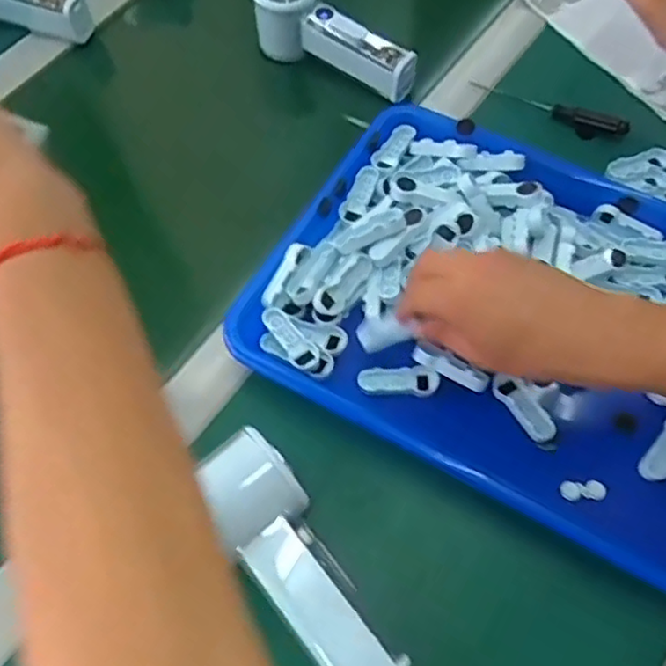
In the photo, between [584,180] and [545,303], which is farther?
[584,180]

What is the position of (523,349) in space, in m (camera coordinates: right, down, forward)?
(0.099, 0.009, 0.332)

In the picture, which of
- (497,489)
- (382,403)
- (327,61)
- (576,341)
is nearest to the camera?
(576,341)

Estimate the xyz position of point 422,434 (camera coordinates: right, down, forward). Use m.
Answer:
(0.057, 0.064, 0.403)

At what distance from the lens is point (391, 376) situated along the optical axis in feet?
1.386

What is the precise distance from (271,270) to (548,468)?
0.219 m

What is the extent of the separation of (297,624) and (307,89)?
0.453 m

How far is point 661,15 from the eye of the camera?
1.482 feet

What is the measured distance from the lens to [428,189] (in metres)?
0.459

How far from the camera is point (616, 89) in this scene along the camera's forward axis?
542mm

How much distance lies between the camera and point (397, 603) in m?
0.377

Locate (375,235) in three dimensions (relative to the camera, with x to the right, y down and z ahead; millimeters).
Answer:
(29, -65, 439)

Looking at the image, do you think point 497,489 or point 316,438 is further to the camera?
point 316,438

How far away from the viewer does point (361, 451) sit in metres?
0.415

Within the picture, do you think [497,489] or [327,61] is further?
[327,61]

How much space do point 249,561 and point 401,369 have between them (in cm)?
15.3

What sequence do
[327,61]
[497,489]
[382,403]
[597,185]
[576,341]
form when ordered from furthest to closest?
1. [327,61]
2. [597,185]
3. [382,403]
4. [497,489]
5. [576,341]

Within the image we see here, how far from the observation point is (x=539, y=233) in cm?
44.3

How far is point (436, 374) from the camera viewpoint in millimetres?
417

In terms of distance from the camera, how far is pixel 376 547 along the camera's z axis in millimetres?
386

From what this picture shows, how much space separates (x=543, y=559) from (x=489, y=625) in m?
0.049

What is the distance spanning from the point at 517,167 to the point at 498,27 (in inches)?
9.61

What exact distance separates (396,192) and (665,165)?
0.217 metres
